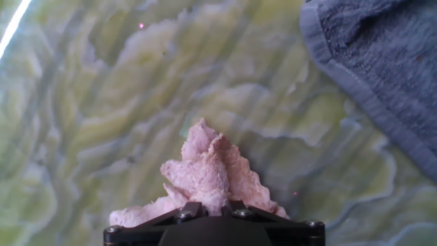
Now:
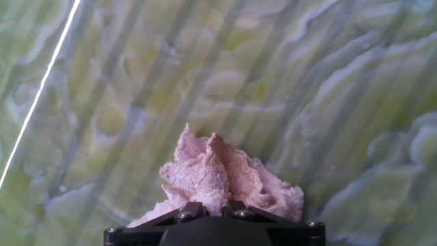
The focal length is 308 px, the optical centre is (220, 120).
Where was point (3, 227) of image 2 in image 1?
out of view
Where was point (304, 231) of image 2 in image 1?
on the gripper
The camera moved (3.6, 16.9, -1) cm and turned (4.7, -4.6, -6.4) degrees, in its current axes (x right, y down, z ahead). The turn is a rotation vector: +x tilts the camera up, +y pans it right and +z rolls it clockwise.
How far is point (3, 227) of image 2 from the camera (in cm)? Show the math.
Match in image 1: out of view, so can't triangulate
Depth ≈ 29.1 cm
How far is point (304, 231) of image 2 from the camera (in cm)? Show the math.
Match in image 1: it moves with the camera, so can't triangulate
Depth ≈ 11.8 cm
